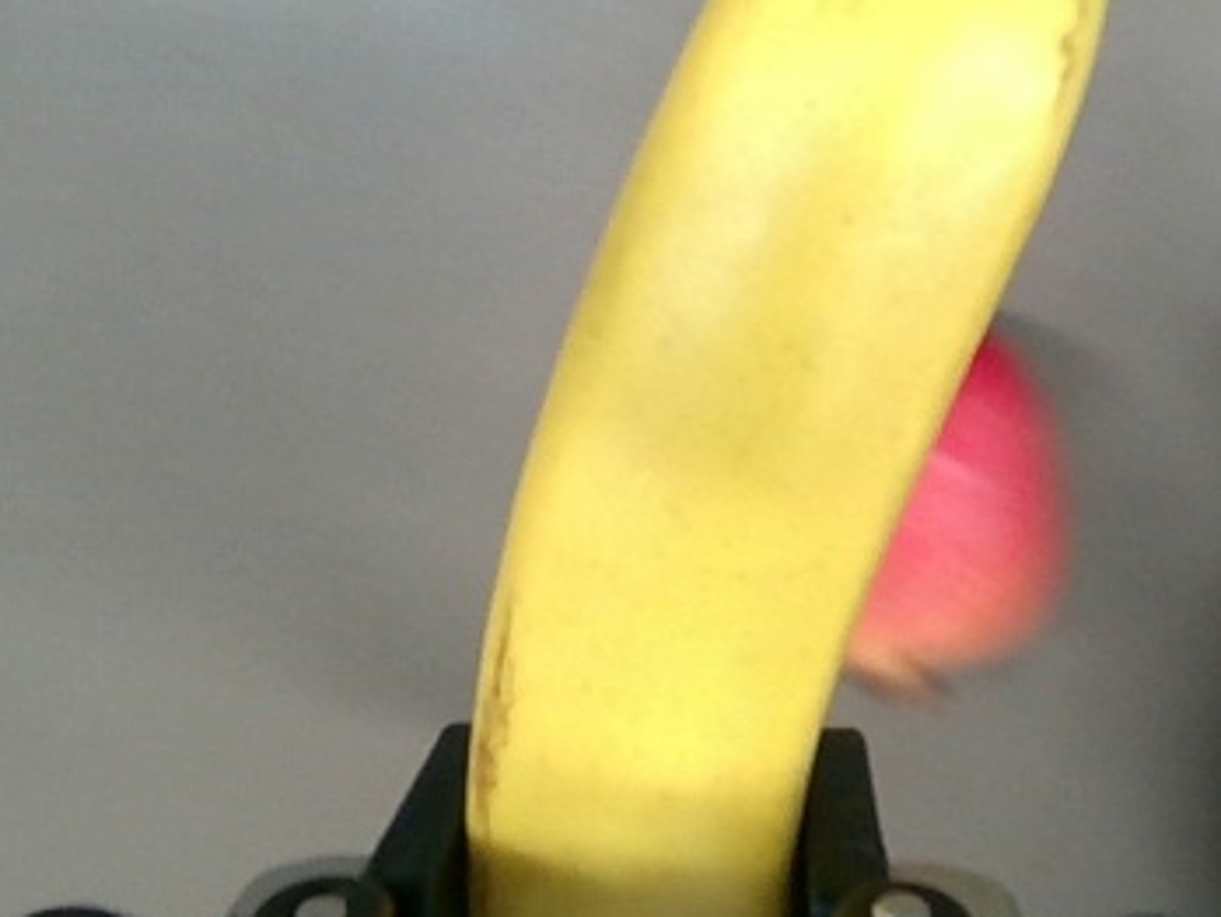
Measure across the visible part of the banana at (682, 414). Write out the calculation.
True span: about 3.2 cm
Edges: (555, 375), (909, 485)
Span in pixels = sqrt((909 - 555)^2 + (485 - 375)^2) = 371 px
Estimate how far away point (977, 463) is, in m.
0.25
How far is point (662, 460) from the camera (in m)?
0.11
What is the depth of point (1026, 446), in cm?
25.8
